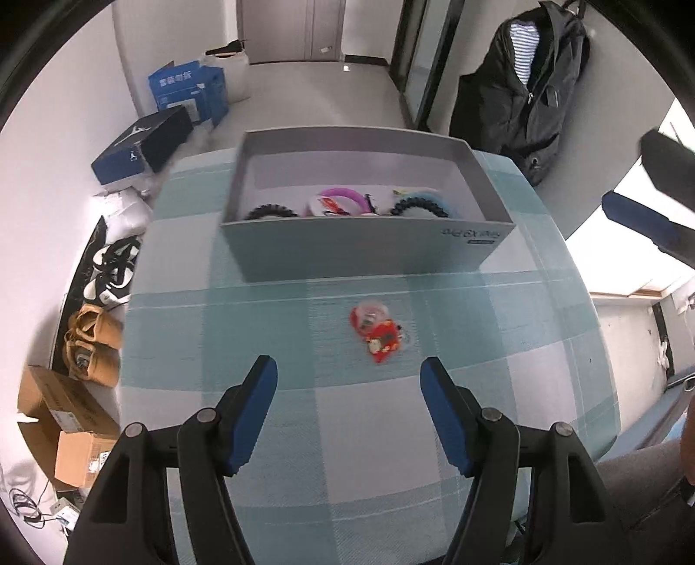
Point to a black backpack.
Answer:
(521, 87)

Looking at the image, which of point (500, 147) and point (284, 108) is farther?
point (284, 108)

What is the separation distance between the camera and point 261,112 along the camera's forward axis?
1046 mm

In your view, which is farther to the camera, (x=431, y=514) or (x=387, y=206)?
(x=387, y=206)

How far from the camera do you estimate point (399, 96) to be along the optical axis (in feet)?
3.989

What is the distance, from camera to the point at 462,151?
0.190 meters

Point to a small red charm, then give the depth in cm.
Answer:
(378, 333), 15.9 cm

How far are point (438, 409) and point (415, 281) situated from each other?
12.0 centimetres

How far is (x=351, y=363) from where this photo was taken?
0.163 m

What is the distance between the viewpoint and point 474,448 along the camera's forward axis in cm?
6.2

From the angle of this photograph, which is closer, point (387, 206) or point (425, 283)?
point (425, 283)

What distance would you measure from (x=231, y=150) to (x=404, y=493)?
1.124ft

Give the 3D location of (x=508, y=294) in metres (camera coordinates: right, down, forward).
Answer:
(0.136, -0.002, 0.198)

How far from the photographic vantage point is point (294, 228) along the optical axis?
0.436 feet

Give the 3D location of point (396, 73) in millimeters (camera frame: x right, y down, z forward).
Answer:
(351, -1590, 1396)

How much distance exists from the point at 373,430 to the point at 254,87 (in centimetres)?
184.9

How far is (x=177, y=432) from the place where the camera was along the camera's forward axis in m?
0.066

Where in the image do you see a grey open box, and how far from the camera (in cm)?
[365, 248], 15.8 cm

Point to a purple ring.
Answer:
[343,198]

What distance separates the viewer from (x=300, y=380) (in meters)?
0.156

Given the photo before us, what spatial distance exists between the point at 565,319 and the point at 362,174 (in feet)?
0.766
